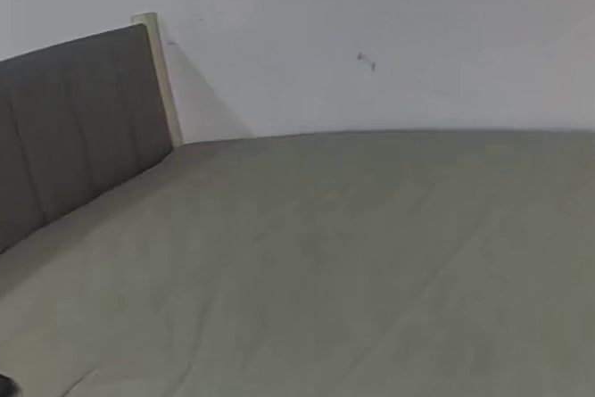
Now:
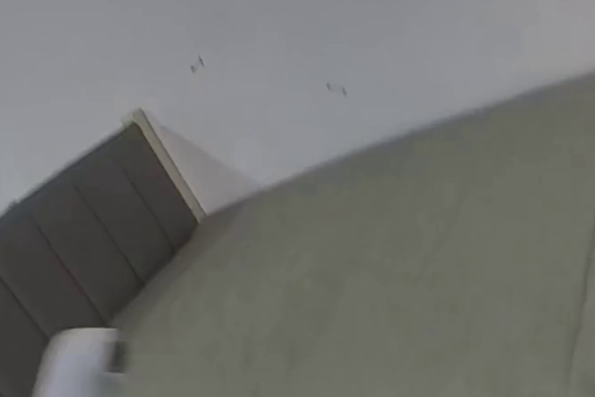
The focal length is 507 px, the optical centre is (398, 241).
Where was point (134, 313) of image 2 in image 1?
[80, 221]
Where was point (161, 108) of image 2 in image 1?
[174, 20]
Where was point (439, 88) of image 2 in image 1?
[471, 96]
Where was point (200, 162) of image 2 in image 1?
[195, 87]
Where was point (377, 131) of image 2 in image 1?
[393, 118]
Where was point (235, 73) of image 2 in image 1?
[268, 9]
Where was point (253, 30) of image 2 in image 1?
out of view
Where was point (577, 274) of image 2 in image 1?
out of view
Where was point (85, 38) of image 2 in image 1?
out of view
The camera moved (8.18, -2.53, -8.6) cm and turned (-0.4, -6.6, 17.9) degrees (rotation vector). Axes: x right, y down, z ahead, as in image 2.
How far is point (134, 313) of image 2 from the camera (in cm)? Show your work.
Same point in image 1: (80, 221)
Lens distortion: too large to triangulate
Depth ≈ 102.7 cm
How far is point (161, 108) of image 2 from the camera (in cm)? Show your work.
Same point in image 1: (174, 20)
Lens distortion: too large to triangulate
Depth ≈ 134.0 cm
